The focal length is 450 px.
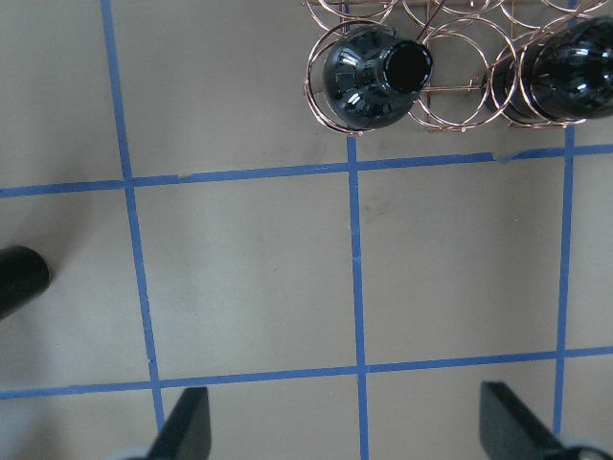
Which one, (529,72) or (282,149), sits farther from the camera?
(282,149)

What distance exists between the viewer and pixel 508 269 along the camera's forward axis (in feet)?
1.67

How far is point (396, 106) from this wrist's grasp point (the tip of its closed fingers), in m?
0.21

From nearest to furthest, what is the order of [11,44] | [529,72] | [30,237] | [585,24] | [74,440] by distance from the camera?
[585,24] < [529,72] < [11,44] < [30,237] < [74,440]

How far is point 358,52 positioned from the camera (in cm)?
29.5

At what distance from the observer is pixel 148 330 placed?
1.691ft

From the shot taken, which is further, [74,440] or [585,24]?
[74,440]

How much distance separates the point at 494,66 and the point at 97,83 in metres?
0.40

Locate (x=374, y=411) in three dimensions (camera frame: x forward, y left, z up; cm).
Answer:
(53.8, -8.0, -21.9)

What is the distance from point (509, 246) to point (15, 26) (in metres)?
0.57

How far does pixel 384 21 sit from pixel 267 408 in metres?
0.45

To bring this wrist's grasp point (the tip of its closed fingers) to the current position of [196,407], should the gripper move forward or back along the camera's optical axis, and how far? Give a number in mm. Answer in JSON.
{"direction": "back", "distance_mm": 31}

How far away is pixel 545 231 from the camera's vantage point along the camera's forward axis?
501 millimetres

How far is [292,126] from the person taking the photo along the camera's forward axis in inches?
18.71

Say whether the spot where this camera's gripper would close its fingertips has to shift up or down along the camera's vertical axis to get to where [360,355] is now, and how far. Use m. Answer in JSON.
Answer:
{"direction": "down", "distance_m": 0.089}

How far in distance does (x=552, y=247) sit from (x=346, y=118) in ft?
1.05

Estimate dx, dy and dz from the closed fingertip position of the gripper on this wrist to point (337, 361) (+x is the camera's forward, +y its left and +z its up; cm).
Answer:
(36.6, -2.3, -9.8)

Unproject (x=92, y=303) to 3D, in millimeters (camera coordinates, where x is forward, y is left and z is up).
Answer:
(509, 247, -84)

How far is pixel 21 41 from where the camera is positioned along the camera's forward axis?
1.492 feet

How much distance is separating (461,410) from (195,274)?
1.171ft

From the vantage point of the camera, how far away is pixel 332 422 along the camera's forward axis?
0.54 meters

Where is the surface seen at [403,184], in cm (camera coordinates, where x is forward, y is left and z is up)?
(48.8, -10.4, 5.0)

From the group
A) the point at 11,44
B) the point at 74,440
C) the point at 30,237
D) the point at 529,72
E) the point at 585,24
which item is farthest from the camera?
the point at 74,440

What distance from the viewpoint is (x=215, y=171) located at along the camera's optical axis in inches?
19.00

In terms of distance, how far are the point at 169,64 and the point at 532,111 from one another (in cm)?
35.3

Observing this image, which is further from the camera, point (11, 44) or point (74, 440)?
point (74, 440)

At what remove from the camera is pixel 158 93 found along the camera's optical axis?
1.531 feet
